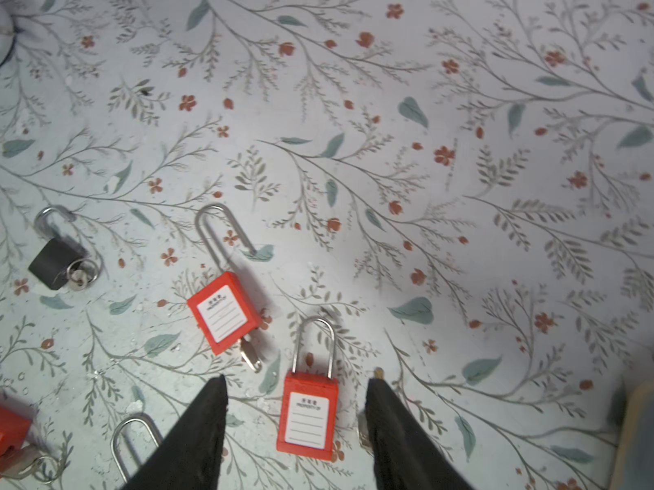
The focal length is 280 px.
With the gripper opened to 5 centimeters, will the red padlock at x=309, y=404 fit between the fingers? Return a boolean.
true
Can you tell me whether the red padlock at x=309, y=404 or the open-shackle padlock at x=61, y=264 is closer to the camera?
the red padlock
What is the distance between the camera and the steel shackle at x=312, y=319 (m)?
0.211 meters
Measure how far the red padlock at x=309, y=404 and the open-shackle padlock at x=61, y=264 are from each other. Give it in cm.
22.4 centimeters
